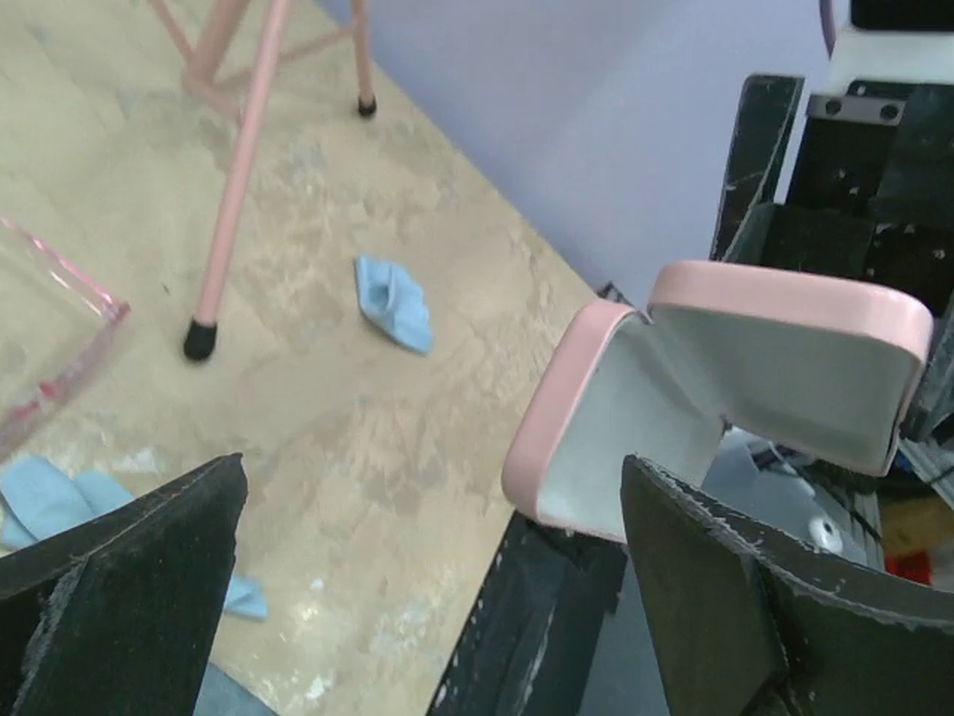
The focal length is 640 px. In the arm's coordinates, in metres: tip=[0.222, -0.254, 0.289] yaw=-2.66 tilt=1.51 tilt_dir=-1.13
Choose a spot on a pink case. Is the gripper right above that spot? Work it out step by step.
Pink case: pixel (769, 351)
Where the gripper would land: (139, 677)
Error right in the picture ~ 0.079 m
Error up in the picture ~ 0.040 m
Picture right, in the arm's axes = (cos(yaw), sin(yaw)) = (cos(-2.66), sin(-2.66)) = (-0.886, -0.463)
Picture up, in the arm's axes = (-sin(yaw), cos(yaw)) = (0.463, -0.886)
Move = error right * picture right + error up * picture up = 0.079 * (-0.886, -0.463) + 0.040 * (0.463, -0.886) = (-0.051, -0.072) m
Target = tip + move = (0.222, -0.254) + (-0.051, -0.072) = (0.171, -0.326) m
Distance to move = sqrt((-0.051)**2 + (-0.072)**2) = 0.088 m
Lined up (within 0.02 m)? 0.088 >= 0.02, so no
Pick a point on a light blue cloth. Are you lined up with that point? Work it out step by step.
Light blue cloth: pixel (392, 297)
Where the gripper would land: (139, 677)
Error right in the picture ~ 0.114 m
Error up in the picture ~ 0.313 m
Picture right, in the arm's axes = (cos(yaw), sin(yaw)) = (cos(-2.66), sin(-2.66)) = (-0.886, -0.463)
Picture up, in the arm's axes = (-sin(yaw), cos(yaw)) = (0.463, -0.886)
Move = error right * picture right + error up * picture up = 0.114 * (-0.886, -0.463) + 0.313 * (0.463, -0.886) = (0.044, -0.330) m
Target = tip + move = (0.222, -0.254) + (0.044, -0.330) = (0.266, -0.584) m
Distance to move = sqrt(0.044**2 + (-0.330)**2) = 0.333 m
Lined up (within 0.02 m)? 0.333 >= 0.02, so no
